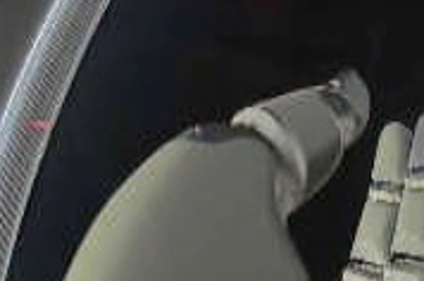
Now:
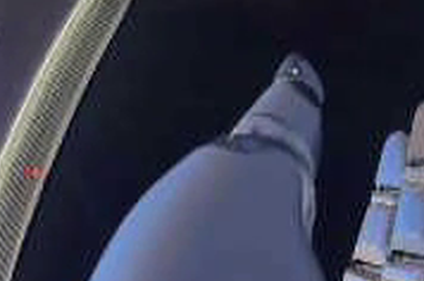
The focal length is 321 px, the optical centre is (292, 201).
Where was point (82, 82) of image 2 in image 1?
[86, 34]
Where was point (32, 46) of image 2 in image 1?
[35, 0]
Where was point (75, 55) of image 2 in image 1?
[78, 8]
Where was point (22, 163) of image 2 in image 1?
[26, 116]
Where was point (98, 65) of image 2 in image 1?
[103, 17]
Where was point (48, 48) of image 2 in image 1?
[52, 2]
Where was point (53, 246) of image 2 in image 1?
[58, 199]
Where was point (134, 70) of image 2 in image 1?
[139, 20]
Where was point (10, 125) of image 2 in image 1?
[14, 80]
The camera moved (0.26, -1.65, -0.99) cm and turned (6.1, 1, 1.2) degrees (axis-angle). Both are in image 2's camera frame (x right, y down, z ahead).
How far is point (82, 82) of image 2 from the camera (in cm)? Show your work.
In image 1: (86, 34)
Lens distortion: too large to triangulate
Depth ≈ 138.4 cm
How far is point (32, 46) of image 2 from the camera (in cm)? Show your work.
In image 1: (35, 0)
Lens distortion: too large to triangulate
Depth ≈ 118.6 cm
